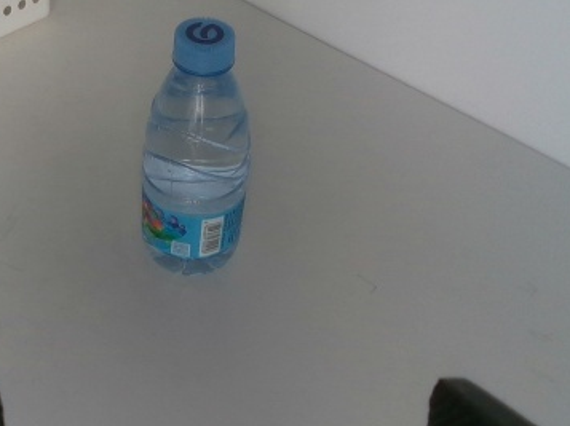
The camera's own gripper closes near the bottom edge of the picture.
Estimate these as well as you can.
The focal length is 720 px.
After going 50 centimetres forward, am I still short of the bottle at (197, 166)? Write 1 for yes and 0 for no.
0
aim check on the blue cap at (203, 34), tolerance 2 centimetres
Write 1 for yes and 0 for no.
0
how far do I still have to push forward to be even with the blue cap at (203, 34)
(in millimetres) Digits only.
289
